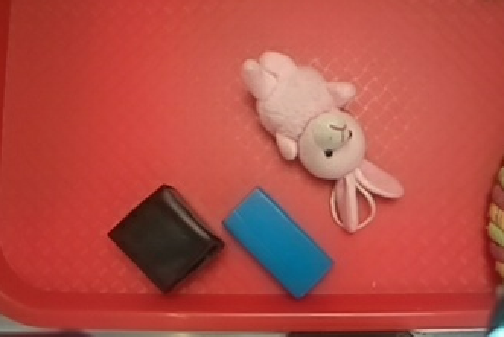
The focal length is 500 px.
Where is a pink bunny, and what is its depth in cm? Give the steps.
Location: (299, 107)
Opposite edges: (275, 52), (375, 212)
Apparent size = √((375 − 275)² + (212 − 52)²) = 189 px
True size ≈ 10.7 cm
Distance from the camera = focal length × true size / apparent size = 500 × 10.7 / 189 = 28.3 cm
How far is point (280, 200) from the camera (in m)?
0.295
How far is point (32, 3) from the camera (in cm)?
30.0
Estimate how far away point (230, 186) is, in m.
0.294
